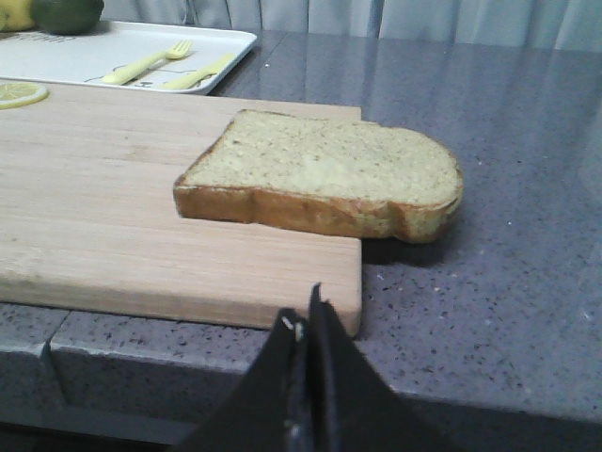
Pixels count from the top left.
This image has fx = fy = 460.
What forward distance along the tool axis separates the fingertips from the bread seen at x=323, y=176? 13.4 cm
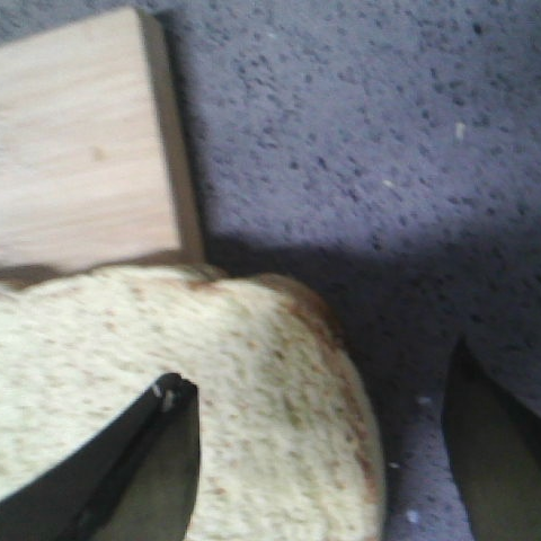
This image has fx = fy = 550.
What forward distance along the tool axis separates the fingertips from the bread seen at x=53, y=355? 4.7 cm
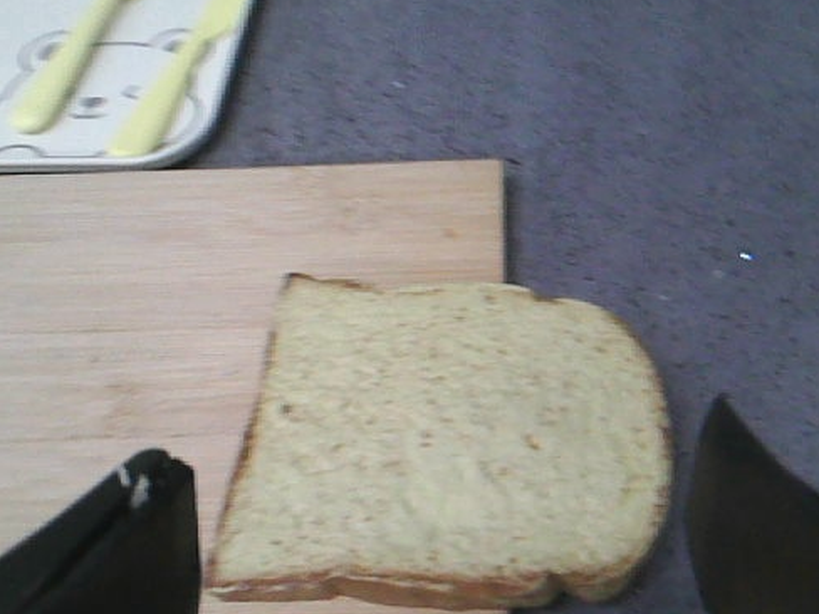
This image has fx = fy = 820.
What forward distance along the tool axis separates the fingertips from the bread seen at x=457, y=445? 13.9 cm
